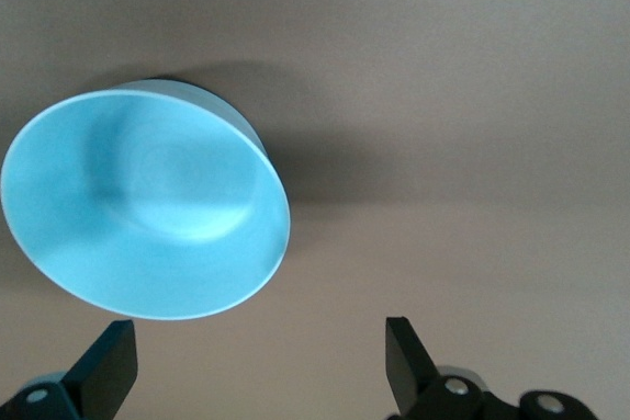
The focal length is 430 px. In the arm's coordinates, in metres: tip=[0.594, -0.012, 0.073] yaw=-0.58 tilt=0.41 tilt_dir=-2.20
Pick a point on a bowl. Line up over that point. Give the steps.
Bowl: at (144, 203)
Going straight down, the gripper lands at: (266, 266)
Error right in the picture ≈ -0.068 m
Error up in the picture ≈ 0.003 m
Picture right, in the arm's axes = (cos(yaw), sin(yaw)) = (cos(-0.58), sin(-0.58)) = (0.836, -0.548)
Picture up, in the arm's axes = (-sin(yaw), cos(yaw)) = (0.548, 0.836)
Move = error right × picture right + error up × picture up = -0.068 × (0.836, -0.548) + 0.003 × (0.548, 0.836) = (-0.055, 0.040) m
Goal = tip + move = (0.594, -0.012) + (-0.055, 0.040) = (0.539, 0.028) m
Length of the move = √((-0.055)² + 0.040²) = 0.068 m
Lined up before the move (within 0.02 m)? 0.068 ≥ 0.02, so no
